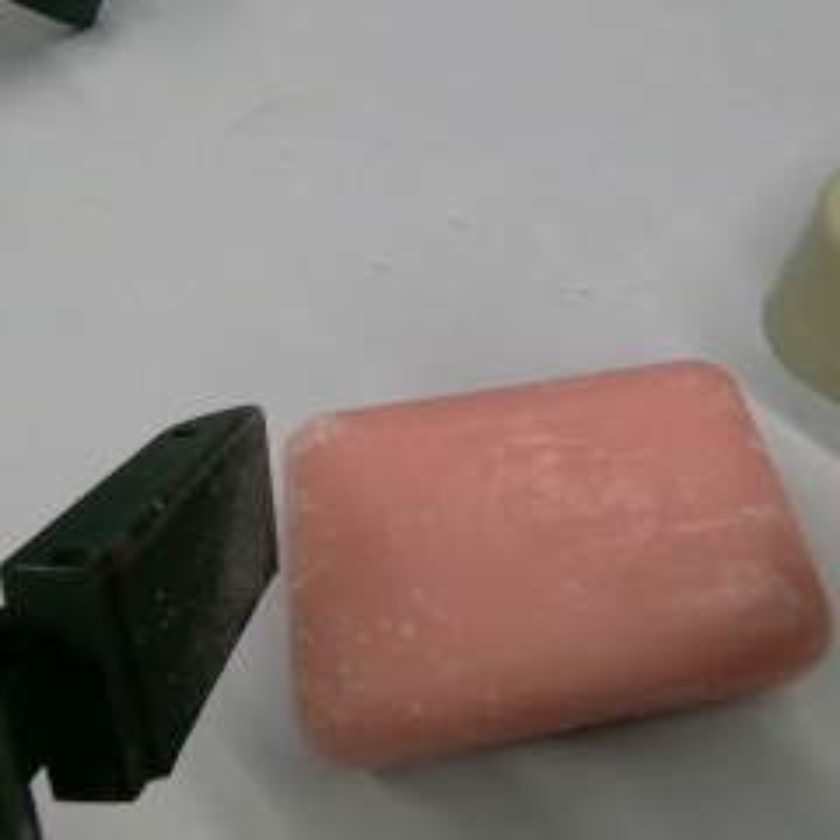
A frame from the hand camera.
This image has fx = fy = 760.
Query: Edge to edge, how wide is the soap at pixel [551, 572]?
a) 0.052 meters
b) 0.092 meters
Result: a)
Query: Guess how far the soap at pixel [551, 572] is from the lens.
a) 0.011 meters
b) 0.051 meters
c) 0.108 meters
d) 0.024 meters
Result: c)
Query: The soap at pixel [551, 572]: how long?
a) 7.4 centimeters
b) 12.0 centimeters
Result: a)
